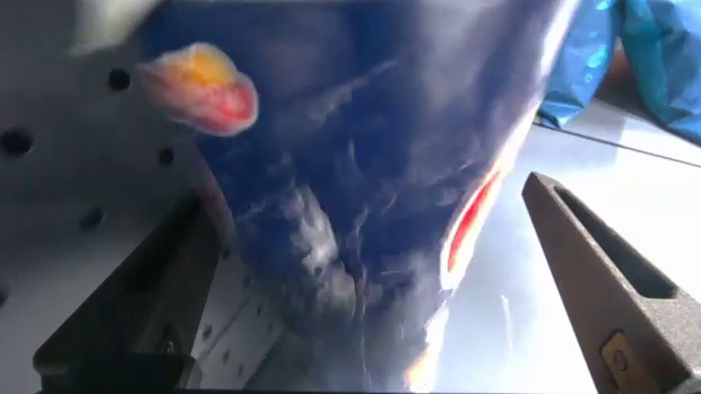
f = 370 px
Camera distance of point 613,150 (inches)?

The camera is separated from point 613,150 by 11.8 inches.

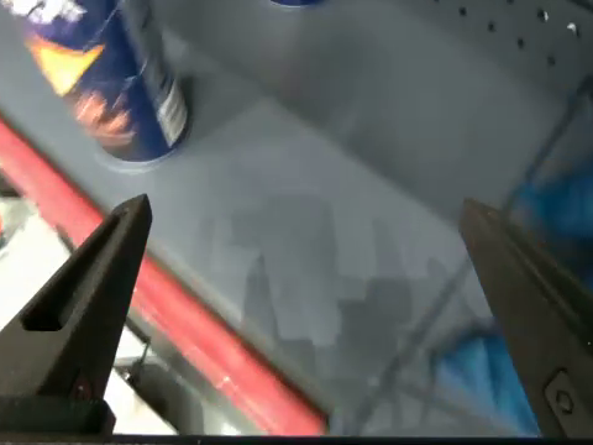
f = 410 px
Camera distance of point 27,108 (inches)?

The camera is separated from point 27,108 by 11.7 inches.

